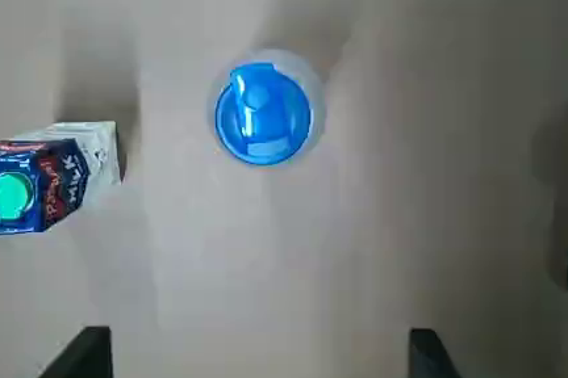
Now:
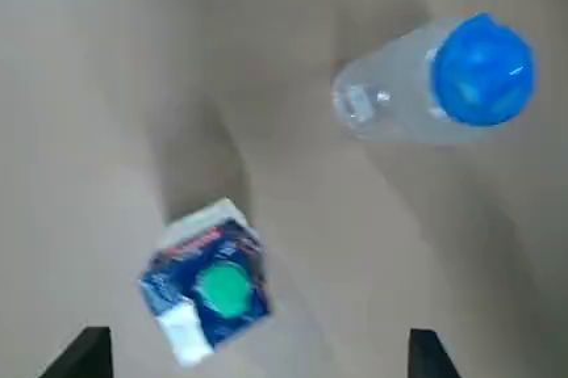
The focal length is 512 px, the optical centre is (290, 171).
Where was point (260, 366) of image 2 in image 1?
[88, 275]
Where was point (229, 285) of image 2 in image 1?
[12, 193]
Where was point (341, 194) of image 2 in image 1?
[215, 164]
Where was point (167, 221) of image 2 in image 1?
[55, 118]
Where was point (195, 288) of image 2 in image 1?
out of view
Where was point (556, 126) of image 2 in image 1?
[442, 195]
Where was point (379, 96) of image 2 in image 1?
hidden
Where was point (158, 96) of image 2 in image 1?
[87, 7]
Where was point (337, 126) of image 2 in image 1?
hidden
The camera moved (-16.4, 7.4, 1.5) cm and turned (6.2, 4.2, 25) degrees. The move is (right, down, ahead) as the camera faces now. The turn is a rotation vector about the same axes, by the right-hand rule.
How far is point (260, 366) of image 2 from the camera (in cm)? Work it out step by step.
Same point in image 1: (88, 275)
Lens distortion: small
Corrected for the turn = (88, 275) rotated by (-6.2, -4.2, -25) degrees = (116, 427)
Disparity in x = 116 - 260 = -144 px
Pixels from centre = 116 - 290 = -174 px
Depth = (focal length × move right - pixels from centre × move ahead) / disparity = (512 × (-16.4) - (-174) × 1.5) / (-144) = (-8396.8 - (-261)) / (-144) = -8135.8 / (-144) = 56.5 cm
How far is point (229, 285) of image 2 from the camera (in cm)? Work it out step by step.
Same point in image 1: (12, 193)
Lens distortion: small
Corrected for the turn = (12, 193) rotated by (-6.2, -4.2, -25) degrees = (6, 382)
Disparity in x = 6 - 229 = -223 px
Pixels from centre = 6 - 290 = -284 px
Depth = (focal length × move right - pixels from centre × move ahead) / disparity = (512 × (-16.4) - (-284) × 1.5) / (-223) = (-8396.8 - (-426)) / (-223) = -7970.8 / (-223) = 35.7 cm
